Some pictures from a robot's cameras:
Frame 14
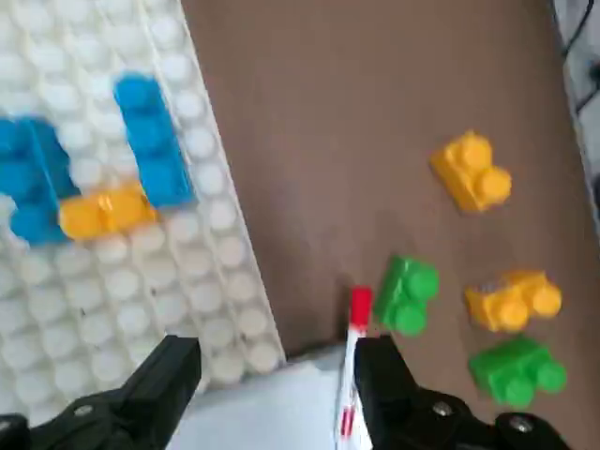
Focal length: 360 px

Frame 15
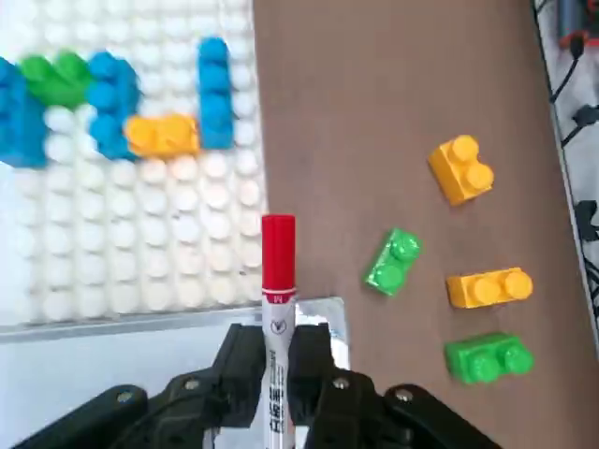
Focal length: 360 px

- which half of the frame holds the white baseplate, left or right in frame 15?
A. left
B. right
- A
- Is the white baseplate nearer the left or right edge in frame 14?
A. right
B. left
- B
